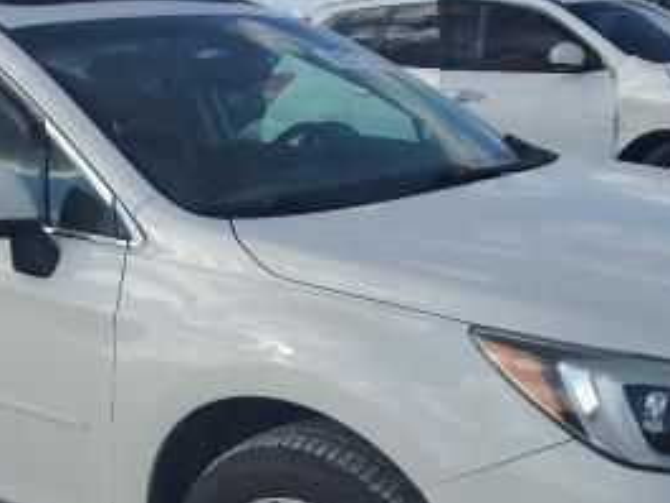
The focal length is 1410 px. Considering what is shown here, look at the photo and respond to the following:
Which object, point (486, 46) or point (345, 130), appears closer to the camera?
point (345, 130)

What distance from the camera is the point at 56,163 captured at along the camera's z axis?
11.2 ft

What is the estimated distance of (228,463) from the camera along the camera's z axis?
2.97 metres

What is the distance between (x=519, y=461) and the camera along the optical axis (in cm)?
258

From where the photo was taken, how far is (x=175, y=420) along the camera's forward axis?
121 inches

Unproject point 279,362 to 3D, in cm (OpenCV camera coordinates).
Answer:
(-11, 23, 287)

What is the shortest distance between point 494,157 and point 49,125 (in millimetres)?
1307

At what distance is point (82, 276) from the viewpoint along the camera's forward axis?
3.26 metres

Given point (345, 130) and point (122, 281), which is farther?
point (345, 130)

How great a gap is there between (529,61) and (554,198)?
6.13m

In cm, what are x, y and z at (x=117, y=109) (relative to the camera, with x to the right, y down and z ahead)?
(-54, -35, 352)

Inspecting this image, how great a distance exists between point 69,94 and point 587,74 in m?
6.27

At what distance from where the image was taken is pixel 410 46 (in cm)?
1018

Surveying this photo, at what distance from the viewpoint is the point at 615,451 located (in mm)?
2544

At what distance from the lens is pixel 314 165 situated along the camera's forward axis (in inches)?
144

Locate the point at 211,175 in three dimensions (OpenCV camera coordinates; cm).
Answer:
(-30, -18, 343)

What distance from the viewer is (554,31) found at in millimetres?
9554

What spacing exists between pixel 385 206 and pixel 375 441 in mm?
795

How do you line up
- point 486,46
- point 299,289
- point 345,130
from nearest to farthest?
point 299,289
point 345,130
point 486,46

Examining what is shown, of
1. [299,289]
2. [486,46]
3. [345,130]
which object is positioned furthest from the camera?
[486,46]

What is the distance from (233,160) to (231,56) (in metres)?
0.56

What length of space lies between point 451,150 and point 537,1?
5.87m
